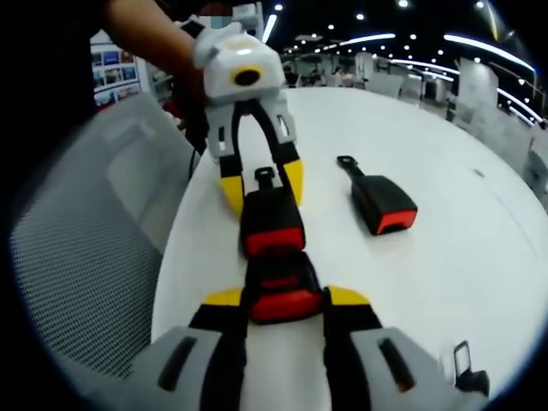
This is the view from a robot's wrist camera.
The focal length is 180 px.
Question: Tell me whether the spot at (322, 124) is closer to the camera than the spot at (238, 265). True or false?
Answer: False.

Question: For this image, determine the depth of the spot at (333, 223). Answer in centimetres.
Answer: 17.1 cm.

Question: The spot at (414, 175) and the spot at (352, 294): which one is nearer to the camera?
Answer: The spot at (352, 294).

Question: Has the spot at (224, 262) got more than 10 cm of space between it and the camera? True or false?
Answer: True.

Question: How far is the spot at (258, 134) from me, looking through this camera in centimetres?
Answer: 39.3 cm.

